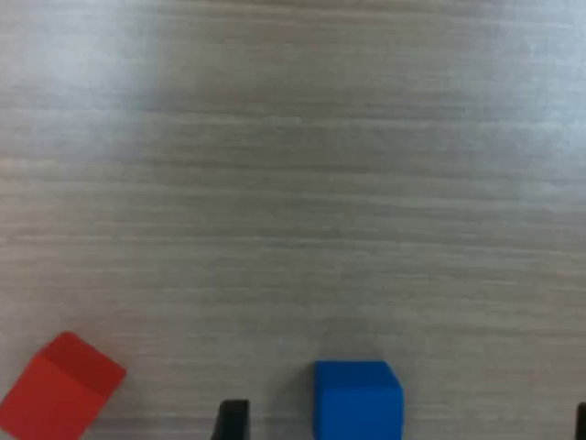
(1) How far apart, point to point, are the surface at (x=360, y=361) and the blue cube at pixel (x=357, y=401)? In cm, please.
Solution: 2.6 centimeters.
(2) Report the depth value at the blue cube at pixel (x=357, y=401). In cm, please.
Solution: 17.3 centimeters.
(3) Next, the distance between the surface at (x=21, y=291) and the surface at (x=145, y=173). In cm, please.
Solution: 5.8 centimeters.
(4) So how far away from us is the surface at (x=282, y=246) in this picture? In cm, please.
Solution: 19.5 centimeters.
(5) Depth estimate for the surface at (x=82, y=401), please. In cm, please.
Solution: 16.9 centimeters.
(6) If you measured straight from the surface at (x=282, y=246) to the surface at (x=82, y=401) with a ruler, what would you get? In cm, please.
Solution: 7.9 centimeters.
